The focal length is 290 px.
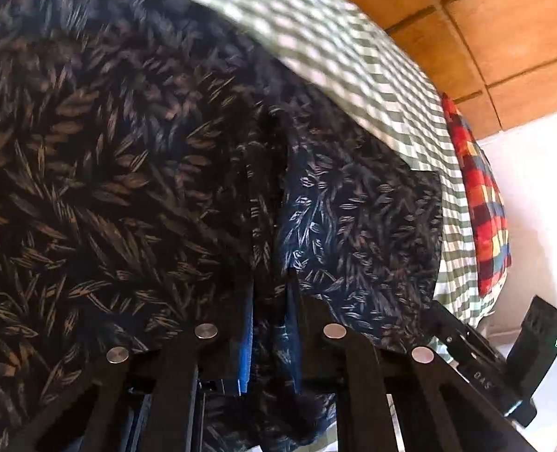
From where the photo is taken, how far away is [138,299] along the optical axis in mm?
96

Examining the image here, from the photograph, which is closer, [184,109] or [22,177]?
[22,177]

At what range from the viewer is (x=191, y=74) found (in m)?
0.127

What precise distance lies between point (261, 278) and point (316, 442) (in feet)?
0.391

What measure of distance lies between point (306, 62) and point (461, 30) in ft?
1.752

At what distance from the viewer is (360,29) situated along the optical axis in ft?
1.111

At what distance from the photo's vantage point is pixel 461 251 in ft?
1.339

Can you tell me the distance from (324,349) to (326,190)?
0.388ft

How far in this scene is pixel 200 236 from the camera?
12.0 cm

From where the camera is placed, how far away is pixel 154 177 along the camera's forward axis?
11.1cm

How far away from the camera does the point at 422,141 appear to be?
1.276ft

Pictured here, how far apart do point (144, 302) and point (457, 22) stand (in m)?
0.714

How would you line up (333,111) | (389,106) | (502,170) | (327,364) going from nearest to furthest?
(327,364) < (333,111) < (389,106) < (502,170)

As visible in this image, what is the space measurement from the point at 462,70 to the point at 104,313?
848 millimetres

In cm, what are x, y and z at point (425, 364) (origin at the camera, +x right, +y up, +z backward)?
(4.1, -3.9, -6.7)

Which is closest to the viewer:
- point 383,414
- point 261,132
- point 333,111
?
point 383,414

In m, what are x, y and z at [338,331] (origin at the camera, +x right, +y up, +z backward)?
(0.019, -0.033, -0.085)

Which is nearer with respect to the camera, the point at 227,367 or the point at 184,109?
the point at 227,367

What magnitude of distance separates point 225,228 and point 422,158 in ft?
1.113

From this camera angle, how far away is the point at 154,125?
4.44 inches

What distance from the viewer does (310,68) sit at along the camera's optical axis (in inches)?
8.54

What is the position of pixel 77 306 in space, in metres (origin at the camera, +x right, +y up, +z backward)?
(-0.070, -0.030, -0.080)

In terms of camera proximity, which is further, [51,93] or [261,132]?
[261,132]
